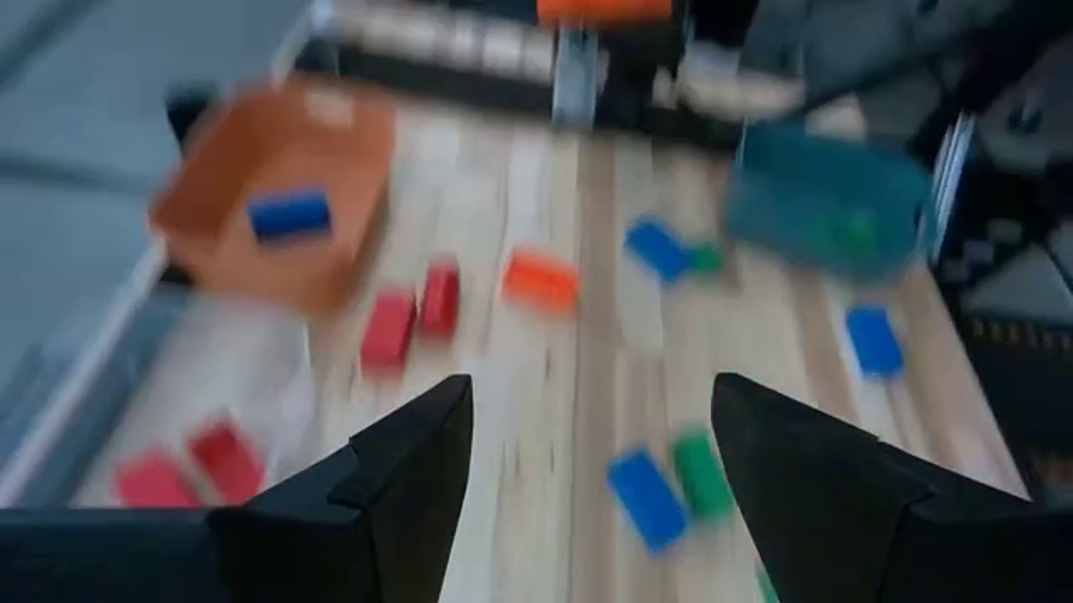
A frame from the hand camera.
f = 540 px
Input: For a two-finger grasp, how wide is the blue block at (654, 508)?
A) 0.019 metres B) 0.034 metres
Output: B
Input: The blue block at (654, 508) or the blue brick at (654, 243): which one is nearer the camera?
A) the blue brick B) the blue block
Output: B
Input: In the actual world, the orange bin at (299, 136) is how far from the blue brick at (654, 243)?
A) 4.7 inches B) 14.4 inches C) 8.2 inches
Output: B
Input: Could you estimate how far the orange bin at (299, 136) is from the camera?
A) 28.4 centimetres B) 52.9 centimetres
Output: B
